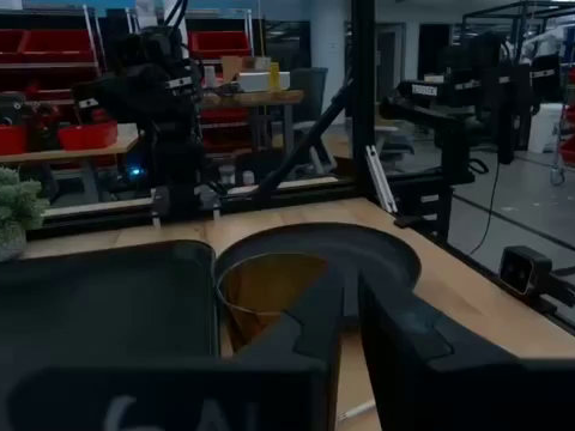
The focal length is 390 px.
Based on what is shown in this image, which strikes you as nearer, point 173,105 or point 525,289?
point 525,289

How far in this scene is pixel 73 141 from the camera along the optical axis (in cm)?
210.0

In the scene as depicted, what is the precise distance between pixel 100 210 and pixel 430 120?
74.3cm

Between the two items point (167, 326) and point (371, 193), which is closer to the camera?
point (167, 326)

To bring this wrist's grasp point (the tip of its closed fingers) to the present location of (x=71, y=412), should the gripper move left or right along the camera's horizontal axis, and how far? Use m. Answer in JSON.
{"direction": "left", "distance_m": 0.039}

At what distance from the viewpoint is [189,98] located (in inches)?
21.81

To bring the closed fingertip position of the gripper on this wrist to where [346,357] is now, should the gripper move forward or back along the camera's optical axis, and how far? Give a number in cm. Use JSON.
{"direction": "forward", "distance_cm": 25.4}

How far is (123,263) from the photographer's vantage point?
22.18 inches

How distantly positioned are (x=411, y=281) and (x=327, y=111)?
45.0 cm

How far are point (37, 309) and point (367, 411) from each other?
390mm

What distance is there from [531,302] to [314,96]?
7.386 ft

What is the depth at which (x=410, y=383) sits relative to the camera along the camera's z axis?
0.067 meters

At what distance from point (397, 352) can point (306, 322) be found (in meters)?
0.019

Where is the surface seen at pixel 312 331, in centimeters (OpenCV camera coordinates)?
(0.4, 2.0, 6.7)

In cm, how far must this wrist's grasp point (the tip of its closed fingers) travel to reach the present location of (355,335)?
30.7

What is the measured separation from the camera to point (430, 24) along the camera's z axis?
14.830 ft

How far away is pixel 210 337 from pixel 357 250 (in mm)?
260

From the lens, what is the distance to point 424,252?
1.855 feet

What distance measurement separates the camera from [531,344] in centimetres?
35.7

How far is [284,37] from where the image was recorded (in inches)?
166.91

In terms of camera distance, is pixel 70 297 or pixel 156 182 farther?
pixel 156 182

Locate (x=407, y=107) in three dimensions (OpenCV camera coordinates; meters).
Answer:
(0.295, -0.265, 0.928)

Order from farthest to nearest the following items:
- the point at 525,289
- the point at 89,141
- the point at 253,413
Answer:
1. the point at 89,141
2. the point at 525,289
3. the point at 253,413

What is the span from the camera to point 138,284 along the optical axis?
1.681ft

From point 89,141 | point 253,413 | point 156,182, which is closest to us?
point 253,413

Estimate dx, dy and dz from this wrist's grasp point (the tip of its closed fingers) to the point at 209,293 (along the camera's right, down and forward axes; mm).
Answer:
(-113, 75, 370)

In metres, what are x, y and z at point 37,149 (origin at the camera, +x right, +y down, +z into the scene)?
(-1.298, -0.347, 2.135)
